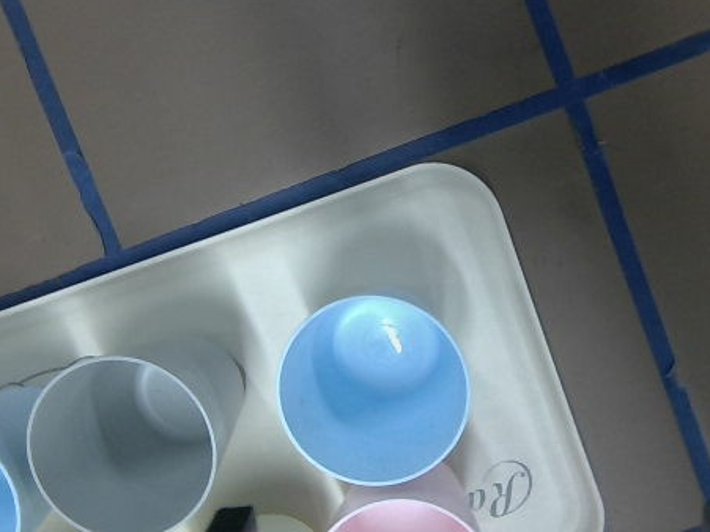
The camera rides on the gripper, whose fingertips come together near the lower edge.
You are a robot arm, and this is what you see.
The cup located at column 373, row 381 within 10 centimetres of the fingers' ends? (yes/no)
no
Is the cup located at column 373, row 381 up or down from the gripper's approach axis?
down
